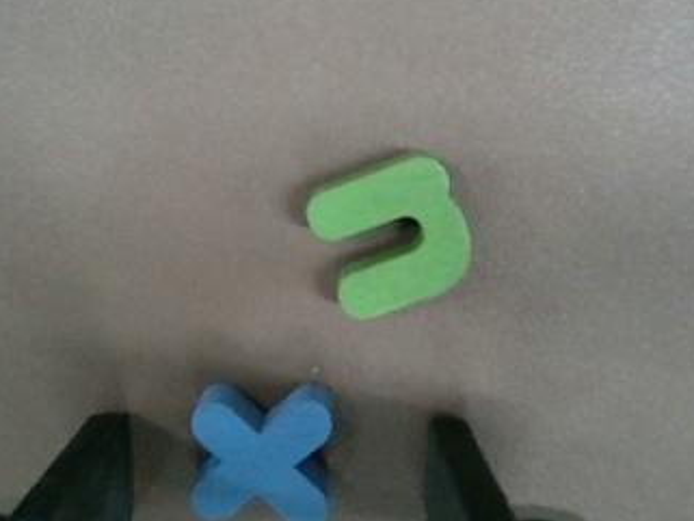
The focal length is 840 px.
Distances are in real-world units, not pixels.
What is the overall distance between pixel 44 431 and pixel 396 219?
7.5 centimetres

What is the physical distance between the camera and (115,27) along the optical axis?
13.6 cm

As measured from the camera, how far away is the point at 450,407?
15.4 cm

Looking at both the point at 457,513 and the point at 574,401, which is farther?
the point at 574,401

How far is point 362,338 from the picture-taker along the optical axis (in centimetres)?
15.0

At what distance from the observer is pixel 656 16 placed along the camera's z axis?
0.444ft

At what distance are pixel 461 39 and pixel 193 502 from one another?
9.2 cm

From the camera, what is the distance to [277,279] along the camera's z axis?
5.81 inches

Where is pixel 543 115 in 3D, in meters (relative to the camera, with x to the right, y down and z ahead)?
(0.033, -0.024, 0.140)

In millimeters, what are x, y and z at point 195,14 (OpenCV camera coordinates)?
(-25, -41, 135)

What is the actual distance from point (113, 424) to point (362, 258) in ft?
0.179

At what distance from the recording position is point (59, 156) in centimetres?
14.2

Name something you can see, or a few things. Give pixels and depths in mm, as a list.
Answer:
- green curved letter (439, 247): 138 mm

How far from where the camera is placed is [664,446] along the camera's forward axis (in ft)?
0.510

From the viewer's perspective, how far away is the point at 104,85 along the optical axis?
13.9 centimetres

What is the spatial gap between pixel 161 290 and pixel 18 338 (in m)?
0.027
